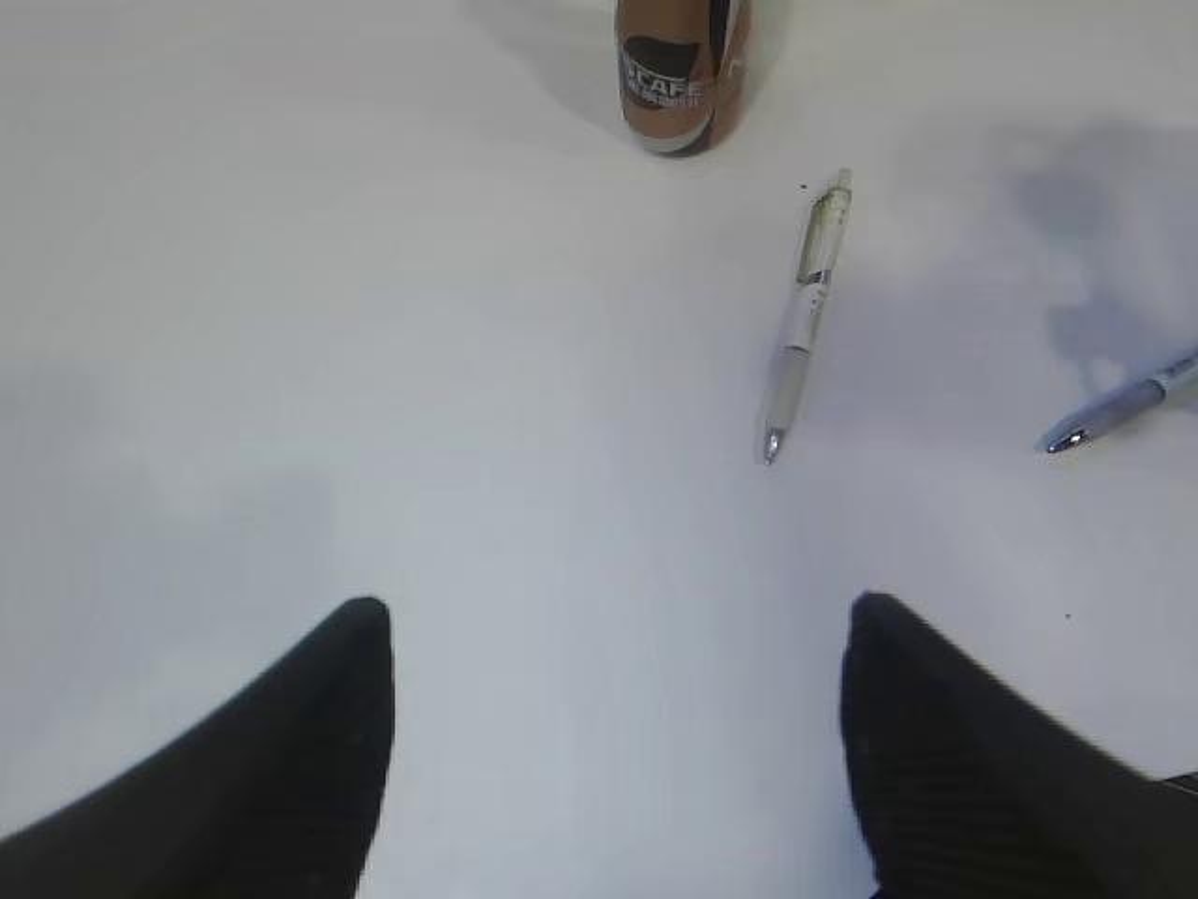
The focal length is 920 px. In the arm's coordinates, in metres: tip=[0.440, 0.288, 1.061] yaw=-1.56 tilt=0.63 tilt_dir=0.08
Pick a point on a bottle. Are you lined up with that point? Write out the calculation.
Bottle: at (678, 64)
Going straight down, the gripper lands at: (641, 666)
Offset right in the picture ~ 0.018 m
Offset up in the picture ~ 0.239 m
Picture right, in the arm's axes = (cos(yaw), sin(yaw)) = (cos(-1.56), sin(-1.56)) = (0.011, -1.000)
Picture up, in the arm's axes = (-sin(yaw), cos(yaw)) = (1.000, 0.011)
Move = offset right * picture right + offset up * picture up = 0.018 * (0.011, -1.000) + 0.239 * (1.000, 0.011) = (0.239, -0.015) m
Target = tip + move = (0.440, 0.288) + (0.239, -0.015) = (0.679, 0.273) m
Length of the move = sqrt(0.239**2 + (-0.015)**2) = 0.239 m
Lined up (within 0.02 m)? 0.239 >= 0.02, so no
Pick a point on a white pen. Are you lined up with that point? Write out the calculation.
White pen: at (800, 319)
Going straight down, the gripper lands at: (641, 666)
Offset right in the picture ~ 0.074 m
Offset up in the picture ~ 0.152 m
Picture right, in the arm's axes = (cos(yaw), sin(yaw)) = (cos(-1.56), sin(-1.56)) = (0.011, -1.000)
Picture up, in the arm's axes = (-sin(yaw), cos(yaw)) = (1.000, 0.011)
Move = offset right * picture right + offset up * picture up = 0.074 * (0.011, -1.000) + 0.152 * (1.000, 0.011) = (0.153, -0.072) m
Target = tip + move = (0.440, 0.288) + (0.153, -0.072) = (0.593, 0.216) m
Length of the move = sqrt(0.153**2 + (-0.072)**2) = 0.169 m
Lined up (within 0.02 m)? 0.169 >= 0.02, so no
